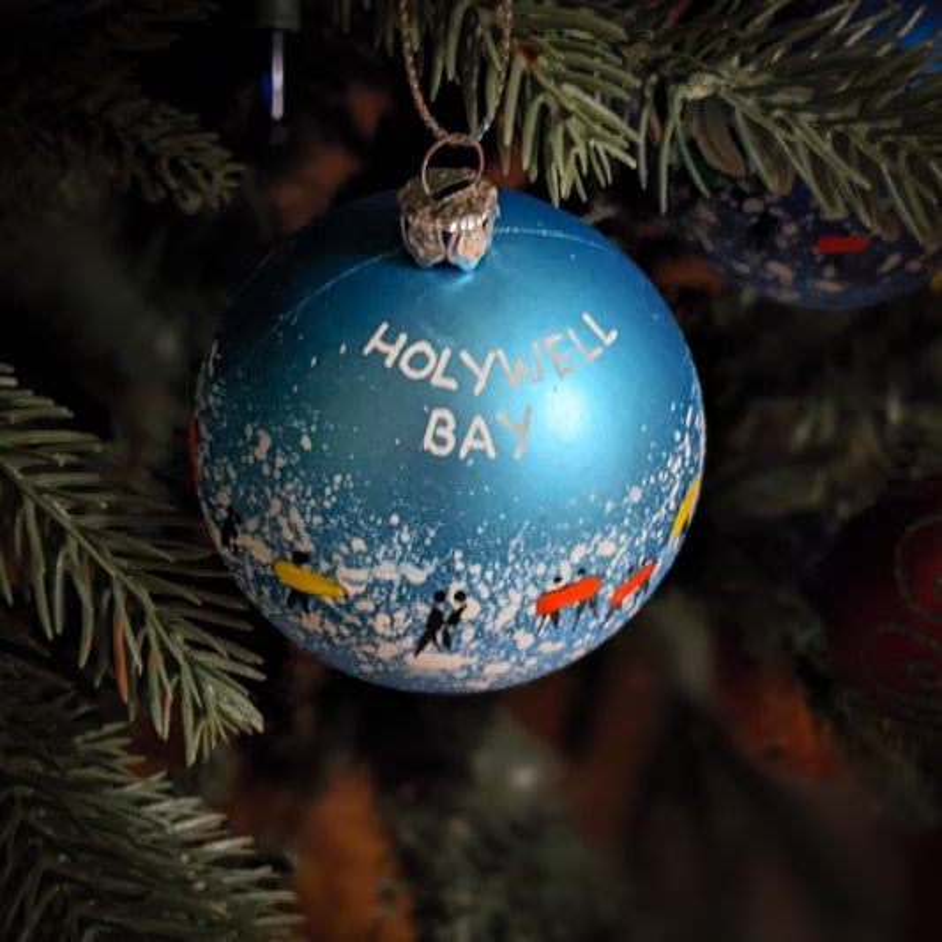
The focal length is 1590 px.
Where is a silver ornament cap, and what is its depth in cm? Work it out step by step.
Location: (448, 211)
Opposite edges: (437, 264), (460, 135)
Span in pixels = sqrt((460 - 437)^2 + (264 - 135)^2) = 131 px
True span: about 2.0 cm
Distance from the camera = focal length * true span / span in pixels = 1590 * 2.0 / 131 = 24.3 cm
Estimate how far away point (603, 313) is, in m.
0.25
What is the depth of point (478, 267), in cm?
24.6
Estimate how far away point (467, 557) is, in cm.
24.4
